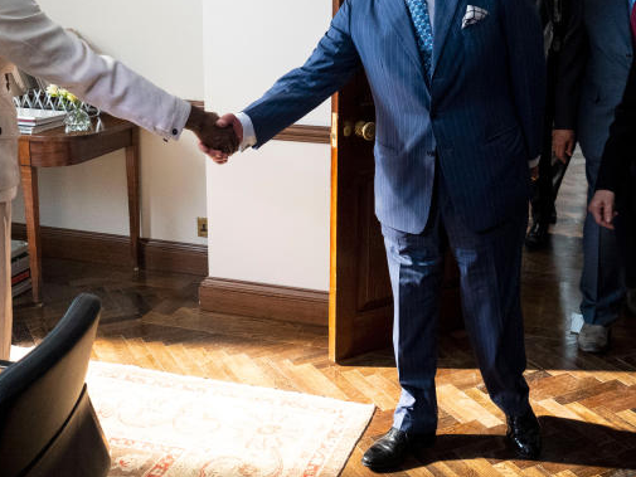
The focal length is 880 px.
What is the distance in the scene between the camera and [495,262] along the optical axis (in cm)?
261

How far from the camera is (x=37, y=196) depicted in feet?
13.2

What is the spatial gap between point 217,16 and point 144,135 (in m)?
0.94

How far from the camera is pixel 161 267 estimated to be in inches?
178

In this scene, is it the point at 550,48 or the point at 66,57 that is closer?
the point at 66,57

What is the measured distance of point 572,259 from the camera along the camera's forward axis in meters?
4.77

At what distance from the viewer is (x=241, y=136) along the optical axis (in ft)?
8.80

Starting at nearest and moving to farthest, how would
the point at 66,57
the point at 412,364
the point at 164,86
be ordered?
the point at 66,57
the point at 412,364
the point at 164,86

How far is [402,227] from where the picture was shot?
2648mm

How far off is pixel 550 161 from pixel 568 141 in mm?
1344

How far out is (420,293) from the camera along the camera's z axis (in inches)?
108

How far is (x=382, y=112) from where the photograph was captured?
2.62m

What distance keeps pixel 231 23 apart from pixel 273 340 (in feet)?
4.38

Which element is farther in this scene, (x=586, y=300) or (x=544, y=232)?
(x=544, y=232)

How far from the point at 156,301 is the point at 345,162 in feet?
4.58

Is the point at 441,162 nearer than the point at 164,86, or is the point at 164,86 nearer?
the point at 441,162

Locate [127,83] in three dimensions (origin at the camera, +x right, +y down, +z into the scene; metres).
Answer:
(-0.49, -0.40, 2.27)

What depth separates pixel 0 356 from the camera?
2.30m

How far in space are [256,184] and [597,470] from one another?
182 centimetres

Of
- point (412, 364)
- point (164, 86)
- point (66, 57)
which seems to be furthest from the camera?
point (164, 86)

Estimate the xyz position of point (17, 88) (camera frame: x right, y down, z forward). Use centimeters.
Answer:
(-80, -40, 236)

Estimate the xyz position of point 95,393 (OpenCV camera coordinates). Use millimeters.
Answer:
(-805, 557, 3282)

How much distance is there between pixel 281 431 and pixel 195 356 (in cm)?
71
